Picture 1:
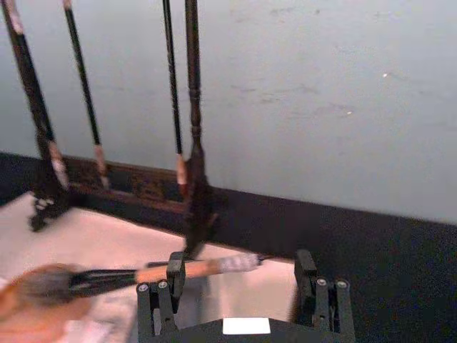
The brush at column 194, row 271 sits 24 cm from the camera.
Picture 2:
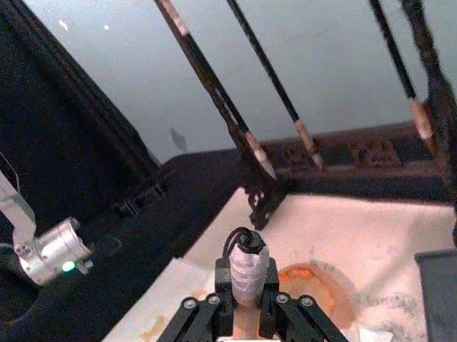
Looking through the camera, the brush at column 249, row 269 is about 13 cm away.
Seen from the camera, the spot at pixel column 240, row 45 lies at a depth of 59 cm.
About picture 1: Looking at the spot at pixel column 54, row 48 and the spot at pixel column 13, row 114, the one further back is the spot at pixel column 13, row 114.
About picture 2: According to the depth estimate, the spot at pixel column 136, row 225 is 76 cm from the camera.
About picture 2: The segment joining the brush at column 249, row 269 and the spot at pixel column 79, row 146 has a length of 99 cm.
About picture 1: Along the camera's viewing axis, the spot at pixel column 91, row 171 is 40 cm out.
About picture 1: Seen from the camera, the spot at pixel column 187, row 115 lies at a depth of 50 cm.
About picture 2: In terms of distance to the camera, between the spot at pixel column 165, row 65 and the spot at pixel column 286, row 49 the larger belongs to the spot at pixel column 165, row 65.
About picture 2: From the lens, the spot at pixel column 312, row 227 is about 44 cm away.
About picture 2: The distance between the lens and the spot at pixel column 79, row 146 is 101 cm.
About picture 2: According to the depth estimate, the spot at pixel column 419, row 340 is 27 cm from the camera.
